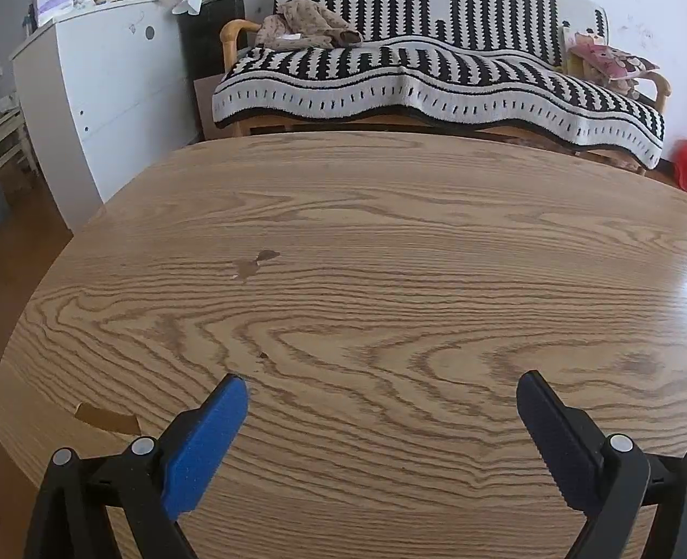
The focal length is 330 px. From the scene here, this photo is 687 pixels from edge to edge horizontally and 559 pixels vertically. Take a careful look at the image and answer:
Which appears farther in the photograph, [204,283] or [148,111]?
[148,111]

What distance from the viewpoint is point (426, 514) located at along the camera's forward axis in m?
0.135

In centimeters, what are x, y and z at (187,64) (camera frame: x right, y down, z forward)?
(-82.0, -107.3, 129.5)

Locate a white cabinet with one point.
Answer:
(101, 87)

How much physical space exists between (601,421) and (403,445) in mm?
132

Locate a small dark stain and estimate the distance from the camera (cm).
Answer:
(252, 266), 27.1 cm

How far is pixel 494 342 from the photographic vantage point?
0.205 metres

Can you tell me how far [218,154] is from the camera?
0.445 m

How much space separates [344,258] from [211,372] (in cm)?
13.6

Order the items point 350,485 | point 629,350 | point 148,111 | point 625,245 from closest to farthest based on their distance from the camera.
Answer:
point 350,485 < point 629,350 < point 625,245 < point 148,111

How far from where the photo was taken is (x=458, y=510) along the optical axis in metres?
0.134

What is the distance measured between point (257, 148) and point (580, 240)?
0.428 metres

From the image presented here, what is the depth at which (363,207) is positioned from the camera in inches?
12.63

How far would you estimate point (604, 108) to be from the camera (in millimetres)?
751

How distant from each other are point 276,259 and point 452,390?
0.567 ft

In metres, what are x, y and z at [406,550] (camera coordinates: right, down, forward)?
(0.027, 0.135, 0.123)

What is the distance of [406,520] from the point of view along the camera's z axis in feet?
0.441

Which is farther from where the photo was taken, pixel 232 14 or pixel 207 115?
pixel 207 115

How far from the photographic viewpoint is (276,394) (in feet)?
0.628
